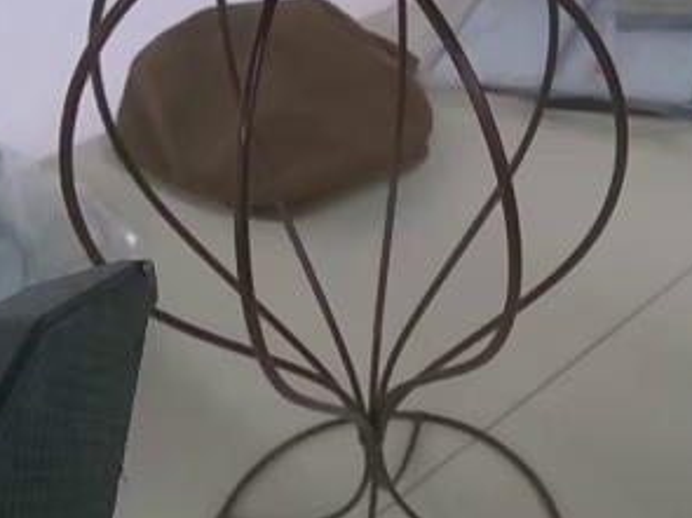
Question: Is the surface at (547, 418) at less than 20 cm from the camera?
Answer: no

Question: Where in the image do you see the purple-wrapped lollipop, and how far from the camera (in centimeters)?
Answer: not in frame

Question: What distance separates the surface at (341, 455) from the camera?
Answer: 43.9 cm

